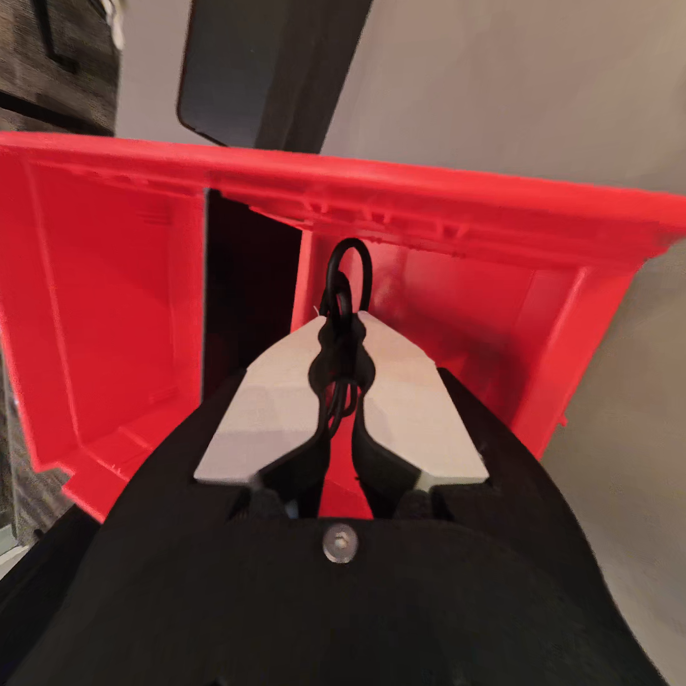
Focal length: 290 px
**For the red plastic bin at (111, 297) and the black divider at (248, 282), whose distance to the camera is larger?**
red plastic bin

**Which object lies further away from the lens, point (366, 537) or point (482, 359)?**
point (482, 359)

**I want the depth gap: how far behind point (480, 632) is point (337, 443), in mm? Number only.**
180

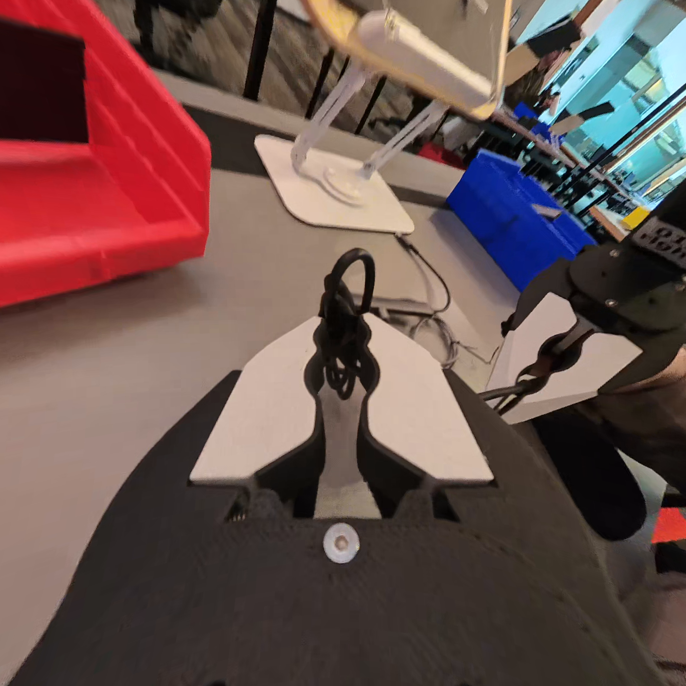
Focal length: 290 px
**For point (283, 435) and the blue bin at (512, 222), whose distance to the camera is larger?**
blue bin at (512, 222)

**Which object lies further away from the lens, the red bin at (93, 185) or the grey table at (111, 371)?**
red bin

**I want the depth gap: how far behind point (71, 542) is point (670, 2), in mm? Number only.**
4259

